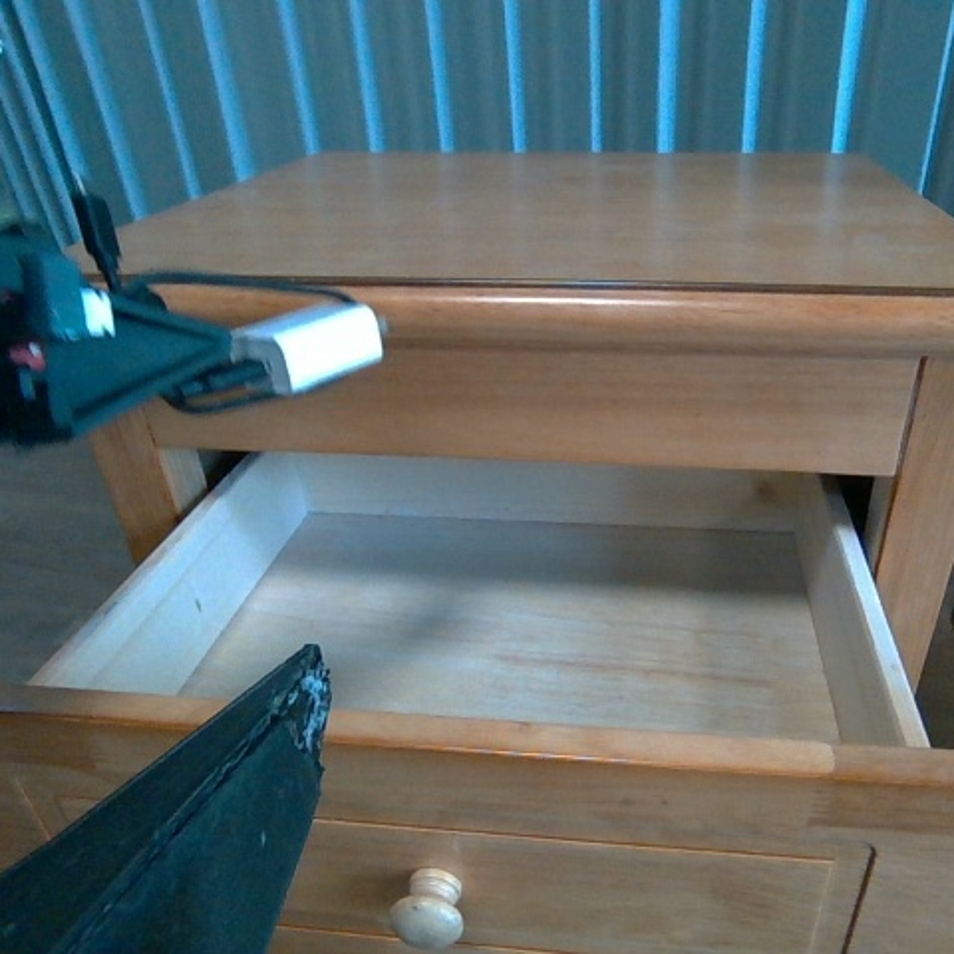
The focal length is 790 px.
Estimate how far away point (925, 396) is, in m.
0.35
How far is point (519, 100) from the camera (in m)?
1.50
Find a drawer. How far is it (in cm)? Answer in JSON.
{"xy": [623, 700], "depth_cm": 39.8}
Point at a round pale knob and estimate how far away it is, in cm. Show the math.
Location: (424, 919)
Endpoints: (390, 909), (456, 909)
Size in pixels = 456 - 390 = 66 px
True size ≈ 2.2 cm
Distance from the camera = focal length × true size / size in pixels = 790 × 2.2 / 66 = 26.3 cm
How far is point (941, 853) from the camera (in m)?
0.25
